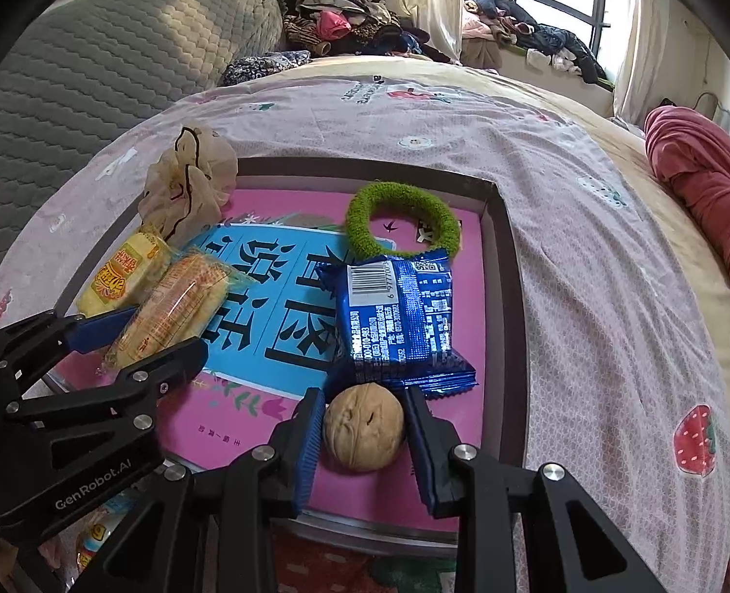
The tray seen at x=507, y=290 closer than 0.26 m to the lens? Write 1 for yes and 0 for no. 1
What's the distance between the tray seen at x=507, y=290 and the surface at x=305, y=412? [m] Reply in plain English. Close to 0.119 m.
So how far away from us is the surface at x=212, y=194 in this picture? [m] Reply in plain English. About 0.192 m from the camera.
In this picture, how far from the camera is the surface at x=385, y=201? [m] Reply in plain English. 0.196 m from the camera.
